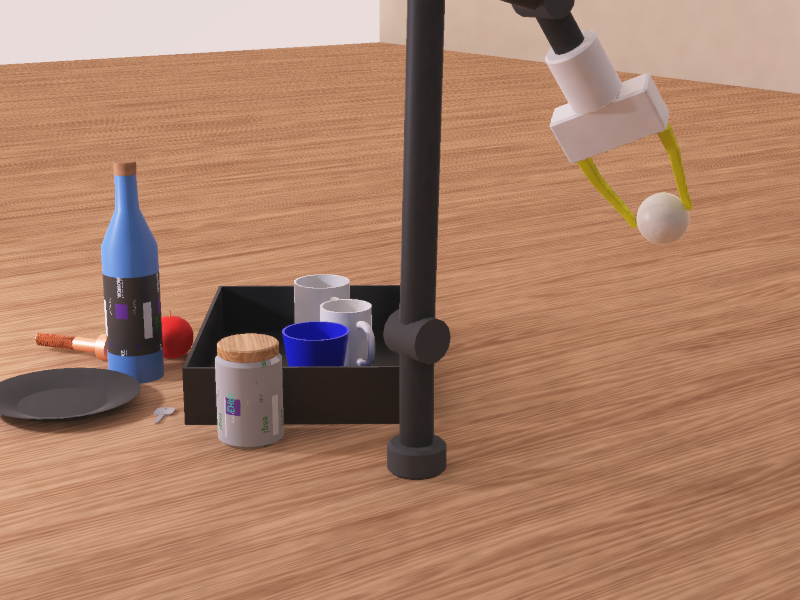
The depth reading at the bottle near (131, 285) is 1.83 metres.
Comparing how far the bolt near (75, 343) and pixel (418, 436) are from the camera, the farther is the bolt near (75, 343).
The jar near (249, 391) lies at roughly 1.61 metres from the camera.
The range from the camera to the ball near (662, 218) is 1.72 metres.
